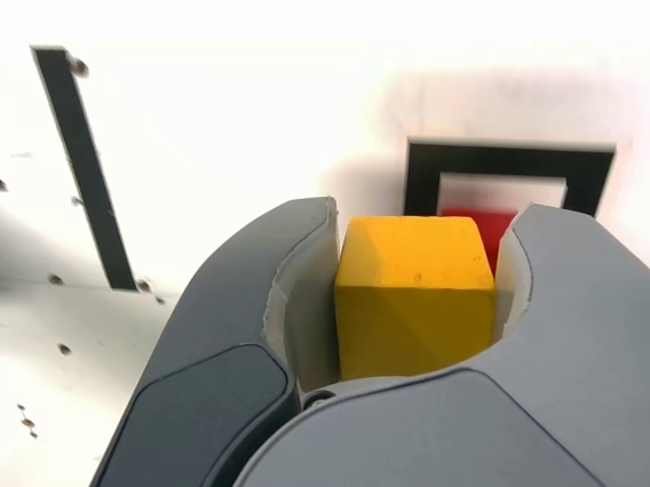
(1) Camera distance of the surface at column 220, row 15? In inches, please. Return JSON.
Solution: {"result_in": 8.1}
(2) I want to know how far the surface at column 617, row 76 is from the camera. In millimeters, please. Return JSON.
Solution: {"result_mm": 190}
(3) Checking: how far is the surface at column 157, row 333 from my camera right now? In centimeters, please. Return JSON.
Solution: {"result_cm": 31.6}
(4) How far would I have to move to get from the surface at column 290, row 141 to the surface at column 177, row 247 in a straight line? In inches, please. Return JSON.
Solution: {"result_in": 4.0}
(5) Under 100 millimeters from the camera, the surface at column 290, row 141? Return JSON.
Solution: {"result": false}
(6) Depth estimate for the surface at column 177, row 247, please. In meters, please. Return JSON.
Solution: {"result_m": 0.275}
